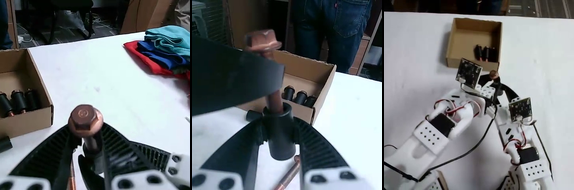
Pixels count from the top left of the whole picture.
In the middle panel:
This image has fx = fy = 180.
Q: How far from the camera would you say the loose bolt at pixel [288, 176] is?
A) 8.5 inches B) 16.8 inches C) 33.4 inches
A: A
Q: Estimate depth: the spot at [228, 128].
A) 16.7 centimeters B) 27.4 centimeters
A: B
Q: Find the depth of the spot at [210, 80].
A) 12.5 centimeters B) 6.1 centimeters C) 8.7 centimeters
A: B
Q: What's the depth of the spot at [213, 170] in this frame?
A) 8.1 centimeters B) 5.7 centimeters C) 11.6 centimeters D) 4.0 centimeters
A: A
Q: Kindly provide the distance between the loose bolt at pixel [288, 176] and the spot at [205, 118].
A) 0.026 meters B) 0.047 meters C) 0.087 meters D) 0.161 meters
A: D
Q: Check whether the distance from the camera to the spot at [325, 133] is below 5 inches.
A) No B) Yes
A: A
